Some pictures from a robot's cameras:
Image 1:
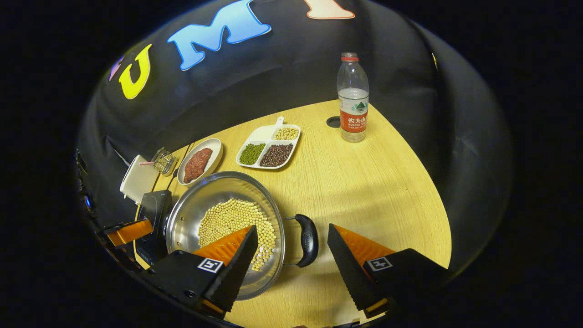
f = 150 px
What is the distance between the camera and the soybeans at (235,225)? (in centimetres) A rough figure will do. 26 centimeters
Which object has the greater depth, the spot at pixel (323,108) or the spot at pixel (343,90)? the spot at pixel (323,108)
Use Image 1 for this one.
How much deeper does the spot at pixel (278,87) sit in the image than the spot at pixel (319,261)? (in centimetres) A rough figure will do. 26 centimeters
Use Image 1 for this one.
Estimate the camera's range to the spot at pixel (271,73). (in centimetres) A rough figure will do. 39 centimeters
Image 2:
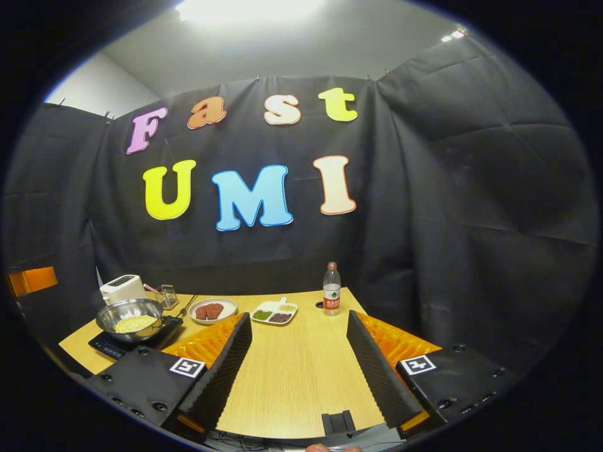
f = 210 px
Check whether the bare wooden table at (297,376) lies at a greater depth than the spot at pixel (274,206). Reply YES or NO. NO
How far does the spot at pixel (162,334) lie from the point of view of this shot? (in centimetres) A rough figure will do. 43 centimeters
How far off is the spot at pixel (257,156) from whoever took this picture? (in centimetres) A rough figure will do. 88 centimeters
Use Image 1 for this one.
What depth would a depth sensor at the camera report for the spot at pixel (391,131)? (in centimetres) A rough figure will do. 31 centimeters
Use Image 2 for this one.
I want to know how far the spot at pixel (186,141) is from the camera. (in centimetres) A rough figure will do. 83 centimeters
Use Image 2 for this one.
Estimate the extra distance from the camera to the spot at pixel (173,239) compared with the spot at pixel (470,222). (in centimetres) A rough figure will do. 32 centimeters
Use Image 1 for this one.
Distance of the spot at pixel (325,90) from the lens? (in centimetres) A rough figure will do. 45 centimeters
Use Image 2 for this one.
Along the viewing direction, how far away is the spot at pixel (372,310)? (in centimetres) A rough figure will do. 93 centimeters
